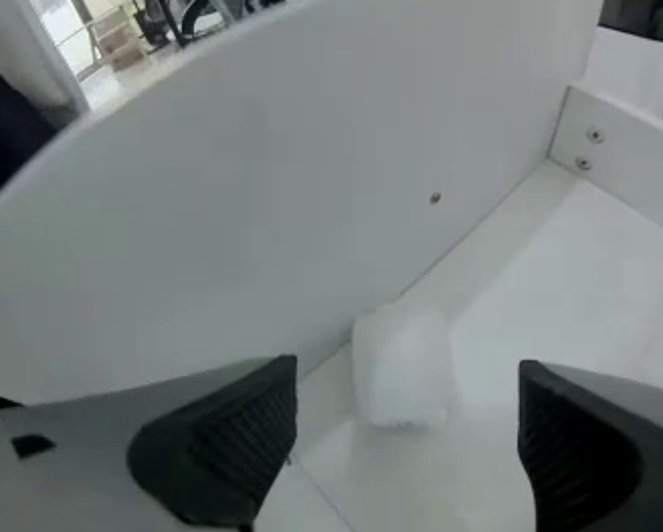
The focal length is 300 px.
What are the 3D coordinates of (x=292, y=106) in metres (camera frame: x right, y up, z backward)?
(-0.013, 0.045, -0.082)

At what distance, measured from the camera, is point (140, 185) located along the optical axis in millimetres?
74

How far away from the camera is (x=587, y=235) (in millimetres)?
186

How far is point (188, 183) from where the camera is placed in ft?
0.267

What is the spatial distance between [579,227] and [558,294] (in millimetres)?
65

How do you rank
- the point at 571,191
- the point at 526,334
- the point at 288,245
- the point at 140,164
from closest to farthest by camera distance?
1. the point at 140,164
2. the point at 288,245
3. the point at 526,334
4. the point at 571,191

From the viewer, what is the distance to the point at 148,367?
128 millimetres

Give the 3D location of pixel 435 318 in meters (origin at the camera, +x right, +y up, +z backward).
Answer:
(0.060, -0.032, -0.173)

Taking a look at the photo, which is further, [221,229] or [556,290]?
[556,290]

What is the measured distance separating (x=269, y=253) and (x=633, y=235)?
0.270 m

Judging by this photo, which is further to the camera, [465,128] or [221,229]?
[465,128]

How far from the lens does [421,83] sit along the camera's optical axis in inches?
3.93

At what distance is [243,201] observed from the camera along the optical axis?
0.095m

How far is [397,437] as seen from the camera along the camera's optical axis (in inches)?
6.69

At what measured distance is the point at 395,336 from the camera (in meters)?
0.170

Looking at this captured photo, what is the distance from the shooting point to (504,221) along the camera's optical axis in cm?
21.3

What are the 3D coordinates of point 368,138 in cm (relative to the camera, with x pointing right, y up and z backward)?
(1.3, 4.6, -10.5)

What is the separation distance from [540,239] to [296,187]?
7.71 inches

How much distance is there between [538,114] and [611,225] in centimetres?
11.5

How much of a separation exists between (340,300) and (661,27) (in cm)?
70.1

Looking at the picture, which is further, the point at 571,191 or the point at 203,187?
the point at 571,191

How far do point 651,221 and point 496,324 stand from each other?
0.176 meters

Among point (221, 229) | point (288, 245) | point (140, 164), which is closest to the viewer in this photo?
point (140, 164)
